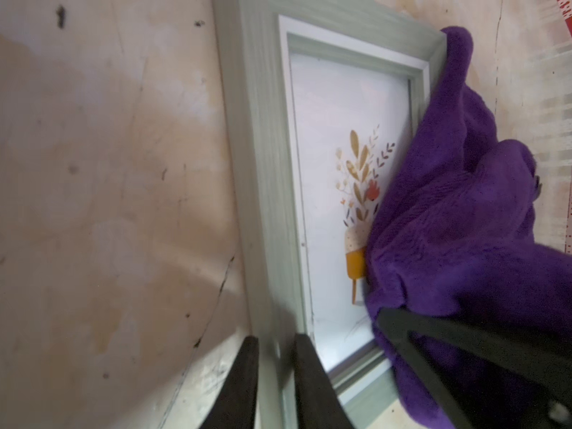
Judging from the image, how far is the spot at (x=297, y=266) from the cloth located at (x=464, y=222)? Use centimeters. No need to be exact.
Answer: 9 centimeters.
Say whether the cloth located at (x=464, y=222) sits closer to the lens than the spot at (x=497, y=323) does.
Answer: No.
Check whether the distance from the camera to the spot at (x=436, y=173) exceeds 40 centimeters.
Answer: No.
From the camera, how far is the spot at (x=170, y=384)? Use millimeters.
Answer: 89 millimeters.
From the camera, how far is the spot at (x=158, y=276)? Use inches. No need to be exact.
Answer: 3 inches.
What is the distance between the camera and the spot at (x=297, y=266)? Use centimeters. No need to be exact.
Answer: 10 centimeters.
